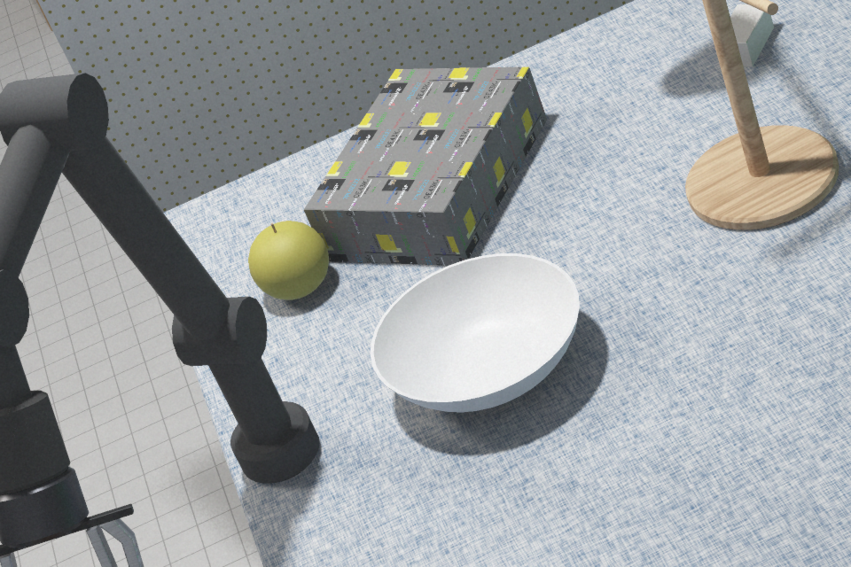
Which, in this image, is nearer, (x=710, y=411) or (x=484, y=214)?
(x=710, y=411)

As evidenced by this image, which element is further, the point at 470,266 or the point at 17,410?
the point at 470,266

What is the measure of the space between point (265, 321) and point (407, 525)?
0.675ft

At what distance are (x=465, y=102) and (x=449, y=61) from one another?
46.1cm

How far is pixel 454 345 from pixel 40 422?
473mm

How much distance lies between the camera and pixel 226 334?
1664 mm

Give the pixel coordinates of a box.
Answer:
(751,32)

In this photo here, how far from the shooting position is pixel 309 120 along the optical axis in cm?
243.5

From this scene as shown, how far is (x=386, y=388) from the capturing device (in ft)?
5.94

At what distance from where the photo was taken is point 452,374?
1791 mm

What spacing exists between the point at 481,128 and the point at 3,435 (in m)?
0.67

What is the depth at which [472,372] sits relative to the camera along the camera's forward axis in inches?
70.23

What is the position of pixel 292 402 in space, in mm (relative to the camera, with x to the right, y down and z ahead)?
(-114, 103, 1783)

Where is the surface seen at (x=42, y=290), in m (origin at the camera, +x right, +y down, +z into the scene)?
(-0.710, 0.012, 3.830)

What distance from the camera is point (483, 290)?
1.83 m

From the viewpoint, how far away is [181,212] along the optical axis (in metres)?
2.13

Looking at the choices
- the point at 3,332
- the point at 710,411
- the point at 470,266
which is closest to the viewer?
the point at 3,332

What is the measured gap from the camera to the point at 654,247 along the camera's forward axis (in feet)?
6.05
